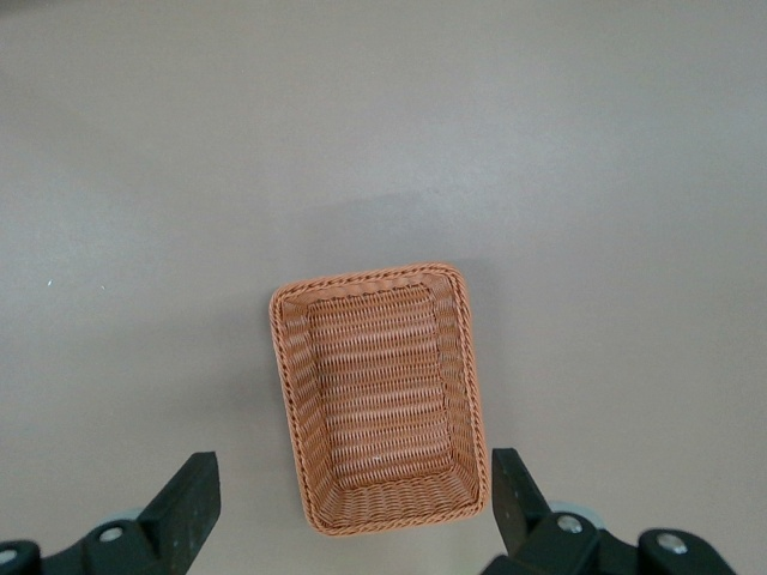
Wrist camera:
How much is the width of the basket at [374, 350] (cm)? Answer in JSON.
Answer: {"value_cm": 23.5}
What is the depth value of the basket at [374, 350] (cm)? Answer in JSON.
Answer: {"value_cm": 62.3}
